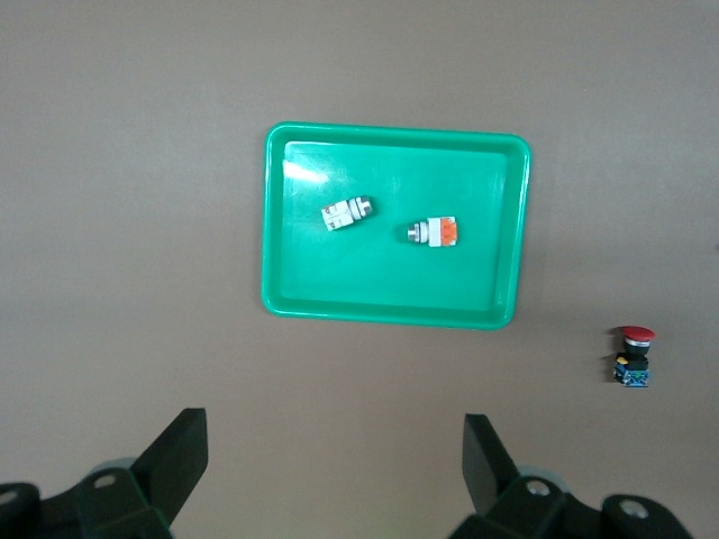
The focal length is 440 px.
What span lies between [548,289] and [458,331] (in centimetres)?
13.6

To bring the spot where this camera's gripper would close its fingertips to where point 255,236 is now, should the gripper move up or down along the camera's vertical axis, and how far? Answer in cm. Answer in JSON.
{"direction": "up", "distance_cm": 11.4}

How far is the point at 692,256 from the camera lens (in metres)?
0.59

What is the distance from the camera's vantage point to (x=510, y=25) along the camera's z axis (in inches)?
21.34

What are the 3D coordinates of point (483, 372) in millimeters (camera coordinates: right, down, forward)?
(171, 139, 617)

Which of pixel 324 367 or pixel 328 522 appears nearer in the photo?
pixel 324 367

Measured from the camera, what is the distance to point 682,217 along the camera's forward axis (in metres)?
0.58

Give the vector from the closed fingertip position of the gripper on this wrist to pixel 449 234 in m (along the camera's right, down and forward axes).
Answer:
(0.121, -0.114, 0.392)

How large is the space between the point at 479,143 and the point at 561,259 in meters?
0.20

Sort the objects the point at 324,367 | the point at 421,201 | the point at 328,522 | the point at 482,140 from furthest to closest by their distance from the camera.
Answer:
the point at 328,522 > the point at 324,367 > the point at 421,201 > the point at 482,140

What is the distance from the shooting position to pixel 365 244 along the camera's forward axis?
1.936ft

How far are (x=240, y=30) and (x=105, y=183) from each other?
272 millimetres

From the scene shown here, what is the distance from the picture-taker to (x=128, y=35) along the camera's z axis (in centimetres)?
55.3

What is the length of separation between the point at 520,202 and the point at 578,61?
0.632 feet

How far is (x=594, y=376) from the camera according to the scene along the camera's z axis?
61.5 centimetres

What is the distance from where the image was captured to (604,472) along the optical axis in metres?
0.64

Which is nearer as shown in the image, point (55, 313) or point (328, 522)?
point (55, 313)

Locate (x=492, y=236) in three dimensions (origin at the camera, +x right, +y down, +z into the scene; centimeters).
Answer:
(17.4, -5.1, 58.4)

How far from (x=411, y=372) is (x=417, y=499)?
202mm

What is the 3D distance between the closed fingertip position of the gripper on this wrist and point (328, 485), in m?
0.55

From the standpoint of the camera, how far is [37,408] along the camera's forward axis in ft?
2.10

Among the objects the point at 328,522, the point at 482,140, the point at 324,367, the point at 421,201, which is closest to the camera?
the point at 482,140

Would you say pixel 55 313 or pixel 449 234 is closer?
pixel 449 234

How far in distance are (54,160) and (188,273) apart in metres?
0.23

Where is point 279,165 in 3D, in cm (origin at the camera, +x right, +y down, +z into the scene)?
(-10.9, -14.2, 56.7)

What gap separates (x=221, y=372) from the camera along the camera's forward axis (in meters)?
0.62

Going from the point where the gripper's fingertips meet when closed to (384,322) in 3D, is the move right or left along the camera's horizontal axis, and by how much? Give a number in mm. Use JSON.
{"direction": "right", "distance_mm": 41}
